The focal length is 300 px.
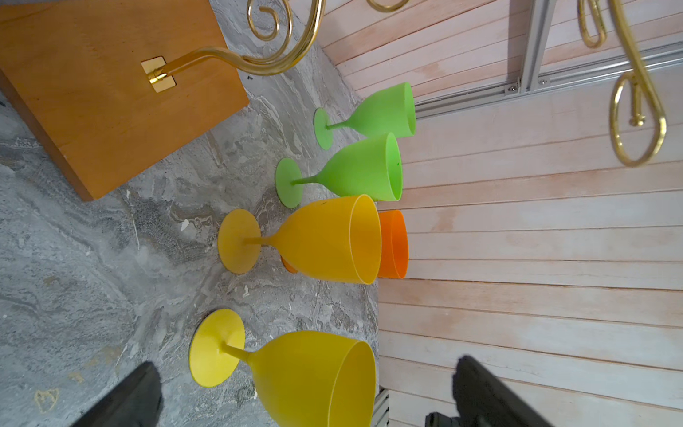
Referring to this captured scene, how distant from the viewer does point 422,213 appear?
2.810 feet

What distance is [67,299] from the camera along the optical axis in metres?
0.194

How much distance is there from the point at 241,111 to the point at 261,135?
43mm

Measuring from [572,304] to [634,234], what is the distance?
179 millimetres

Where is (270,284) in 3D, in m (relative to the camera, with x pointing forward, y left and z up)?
(0.400, 0.099, -0.090)

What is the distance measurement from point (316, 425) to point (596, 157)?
816 mm

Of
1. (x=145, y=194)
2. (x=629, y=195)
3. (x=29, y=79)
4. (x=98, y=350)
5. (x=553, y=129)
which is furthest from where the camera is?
(x=553, y=129)

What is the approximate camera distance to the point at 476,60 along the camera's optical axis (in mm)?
700

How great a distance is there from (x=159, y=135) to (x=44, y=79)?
8.1 centimetres

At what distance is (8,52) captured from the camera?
0.157 meters

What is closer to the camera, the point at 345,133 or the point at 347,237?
the point at 347,237

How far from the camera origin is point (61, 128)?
0.589ft

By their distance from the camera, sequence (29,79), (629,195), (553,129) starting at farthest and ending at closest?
(553,129)
(629,195)
(29,79)

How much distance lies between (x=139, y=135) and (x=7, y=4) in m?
0.106

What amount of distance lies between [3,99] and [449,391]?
0.923 metres

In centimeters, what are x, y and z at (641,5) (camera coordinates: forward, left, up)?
(58.0, -52.2, 34.5)

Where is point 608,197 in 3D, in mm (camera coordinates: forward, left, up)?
(713, -566, 36)

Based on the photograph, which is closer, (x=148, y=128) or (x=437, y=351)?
(x=148, y=128)

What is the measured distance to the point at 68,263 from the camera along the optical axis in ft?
0.641

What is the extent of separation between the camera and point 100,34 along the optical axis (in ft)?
0.661

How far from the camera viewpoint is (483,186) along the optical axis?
0.805 m

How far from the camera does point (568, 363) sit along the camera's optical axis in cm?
71.2

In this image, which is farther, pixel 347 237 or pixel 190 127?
pixel 190 127
